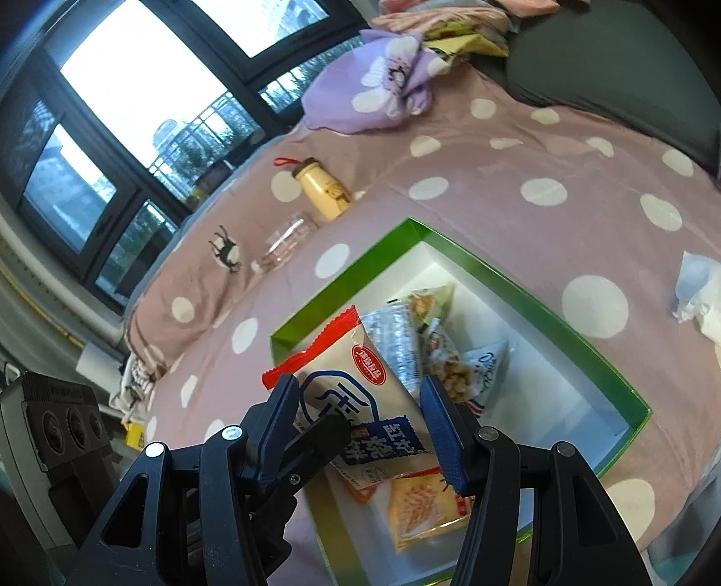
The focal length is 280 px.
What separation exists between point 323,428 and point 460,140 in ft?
1.889

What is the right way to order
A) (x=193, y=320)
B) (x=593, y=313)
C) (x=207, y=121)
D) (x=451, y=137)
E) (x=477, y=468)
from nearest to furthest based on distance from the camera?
(x=477, y=468) → (x=593, y=313) → (x=451, y=137) → (x=193, y=320) → (x=207, y=121)

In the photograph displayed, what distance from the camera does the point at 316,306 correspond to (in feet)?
0.949

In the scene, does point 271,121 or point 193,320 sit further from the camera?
point 271,121

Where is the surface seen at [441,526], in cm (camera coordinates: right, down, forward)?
(5.3, 13.9, 13.1)

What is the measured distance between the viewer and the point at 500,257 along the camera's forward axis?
26.9 centimetres

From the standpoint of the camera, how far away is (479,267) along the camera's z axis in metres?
0.198

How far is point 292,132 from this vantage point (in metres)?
0.538

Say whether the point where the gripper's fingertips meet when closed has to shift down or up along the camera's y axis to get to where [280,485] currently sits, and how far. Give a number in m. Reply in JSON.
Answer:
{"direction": "down", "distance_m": 0.029}

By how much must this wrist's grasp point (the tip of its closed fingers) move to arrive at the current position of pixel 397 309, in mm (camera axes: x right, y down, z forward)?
(29, -36, 89)

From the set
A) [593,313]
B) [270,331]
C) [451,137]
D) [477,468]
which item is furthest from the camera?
[451,137]

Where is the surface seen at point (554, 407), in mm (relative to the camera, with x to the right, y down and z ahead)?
(144, 73, 159)

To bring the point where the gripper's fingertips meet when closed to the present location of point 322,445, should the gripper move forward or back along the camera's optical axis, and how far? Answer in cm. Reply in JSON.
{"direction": "back", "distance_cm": 2.0}

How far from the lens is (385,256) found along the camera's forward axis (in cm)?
28.5

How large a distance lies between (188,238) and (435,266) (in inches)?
22.44

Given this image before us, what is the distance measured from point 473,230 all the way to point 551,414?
0.762 ft

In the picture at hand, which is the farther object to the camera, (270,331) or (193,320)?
(193,320)

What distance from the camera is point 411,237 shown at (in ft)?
0.927

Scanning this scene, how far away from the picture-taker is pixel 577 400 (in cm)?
14.9

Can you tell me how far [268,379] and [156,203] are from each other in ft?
4.056

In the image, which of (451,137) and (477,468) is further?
(451,137)

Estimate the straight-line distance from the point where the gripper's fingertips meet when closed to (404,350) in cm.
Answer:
6.6

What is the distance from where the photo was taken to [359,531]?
0.164 meters

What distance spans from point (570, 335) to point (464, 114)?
59.7 centimetres

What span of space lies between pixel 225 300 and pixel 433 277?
51.4 centimetres

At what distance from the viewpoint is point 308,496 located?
0.156 meters

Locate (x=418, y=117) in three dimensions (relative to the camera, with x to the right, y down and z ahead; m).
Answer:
(0.127, -0.409, 0.483)
